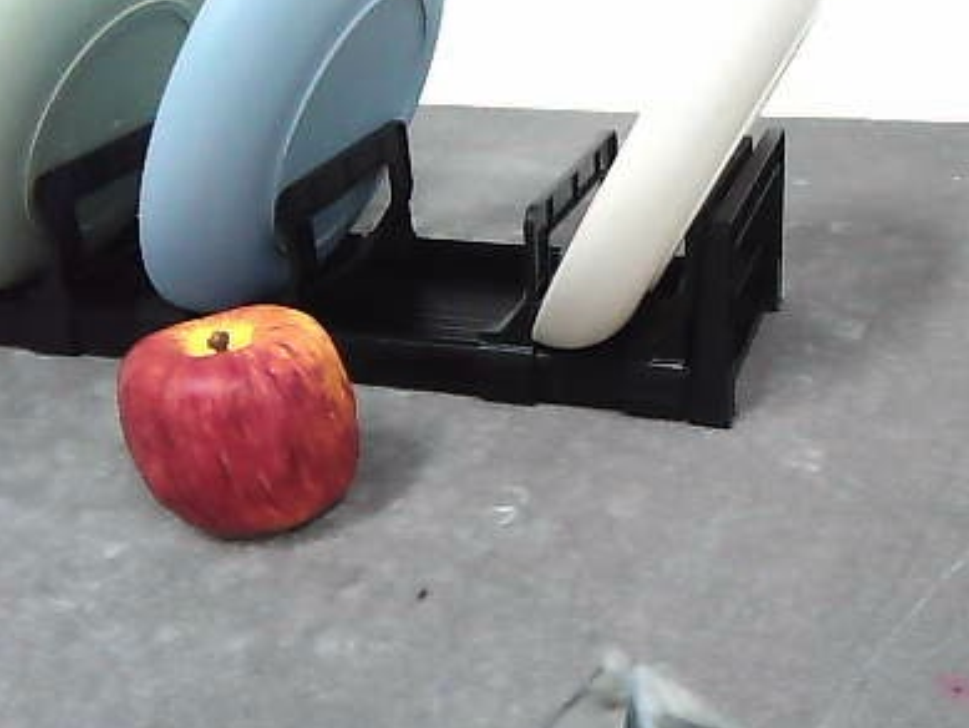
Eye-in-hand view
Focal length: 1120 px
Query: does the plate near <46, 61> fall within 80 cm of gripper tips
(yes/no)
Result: yes
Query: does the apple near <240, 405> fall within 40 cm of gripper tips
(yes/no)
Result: yes
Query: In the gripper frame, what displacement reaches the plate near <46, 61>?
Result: 21.6 cm left / 6.4 cm up / 33.0 cm forward
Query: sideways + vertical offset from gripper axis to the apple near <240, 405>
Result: 11.7 cm left / 3.0 cm down
